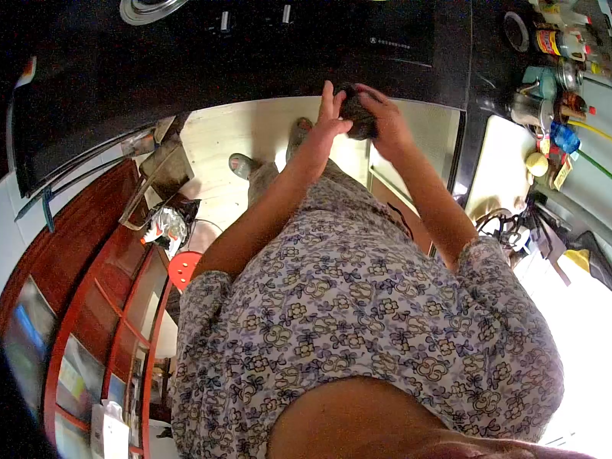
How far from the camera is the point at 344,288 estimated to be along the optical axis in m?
0.20

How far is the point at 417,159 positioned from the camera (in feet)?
1.00

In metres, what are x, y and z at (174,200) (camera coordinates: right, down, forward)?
(-0.667, -0.143, 1.039)

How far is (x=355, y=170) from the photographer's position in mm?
1429

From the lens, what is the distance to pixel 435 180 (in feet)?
1.01

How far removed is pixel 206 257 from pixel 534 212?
110.8 centimetres

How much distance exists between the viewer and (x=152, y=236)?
3.381 feet

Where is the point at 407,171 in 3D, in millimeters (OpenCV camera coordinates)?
(152, -90, 325)

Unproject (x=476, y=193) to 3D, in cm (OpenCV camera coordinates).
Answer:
(48.6, -11.0, 54.3)

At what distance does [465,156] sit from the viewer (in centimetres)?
49.8

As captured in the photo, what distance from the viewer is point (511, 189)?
549mm

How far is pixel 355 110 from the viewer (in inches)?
13.03

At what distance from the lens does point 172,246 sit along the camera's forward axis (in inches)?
43.09
